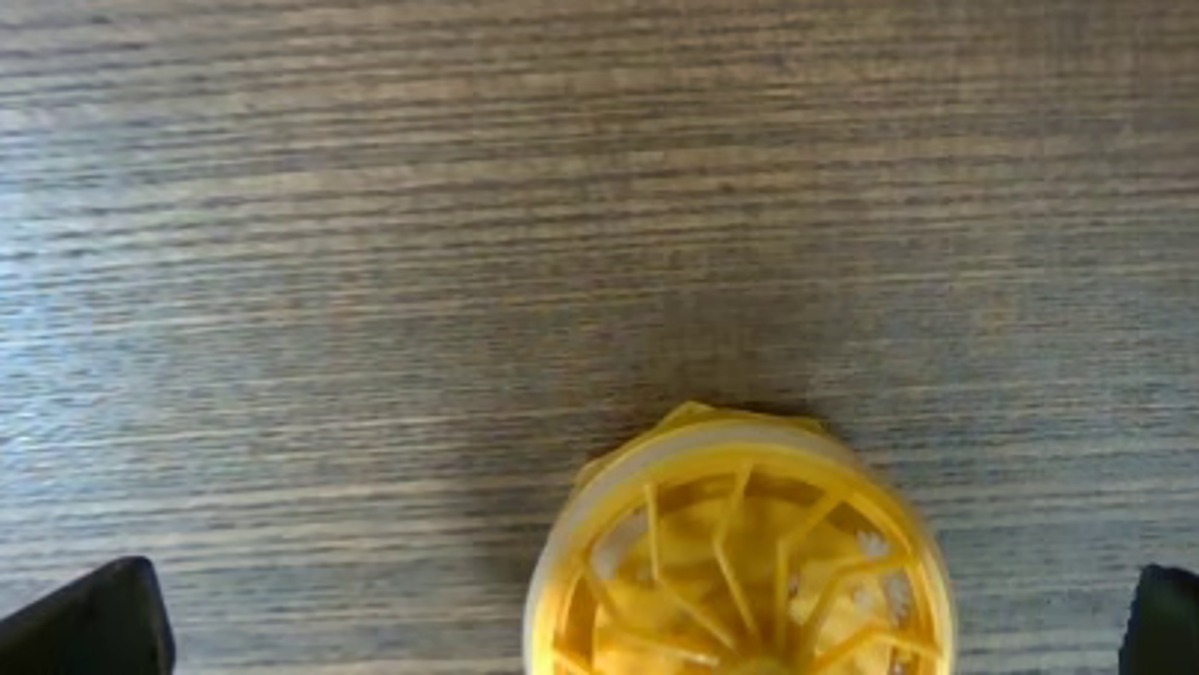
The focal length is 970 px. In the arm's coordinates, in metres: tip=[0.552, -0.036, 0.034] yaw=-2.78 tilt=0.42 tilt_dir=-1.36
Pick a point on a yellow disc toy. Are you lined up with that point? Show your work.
Yellow disc toy: at (739, 611)
Going straight down, the gripper lands at: (644, 553)
Offset right in the image ~ 0.011 m
Offset up in the image ~ -0.005 m
Image right, in the arm's axes = (cos(yaw), sin(yaw)) = (cos(-2.78), sin(-2.78)) = (-0.935, -0.354)
Image up, in the arm's axes = (-sin(yaw), cos(yaw)) = (0.354, -0.935)
Move = offset right * image right + offset up * image up = 0.011 * (-0.935, -0.354) + (-0.005) * (0.354, -0.935) = (-0.012, 0.001) m
New position = tip + move = (0.552, -0.036) + (-0.012, 0.001) = (0.540, -0.035) m
Length of the move = sqrt((-0.012)**2 + 0.001**2) = 0.012 m
Lined up (within 0.02 m)? 0.012 < 0.02, so yes
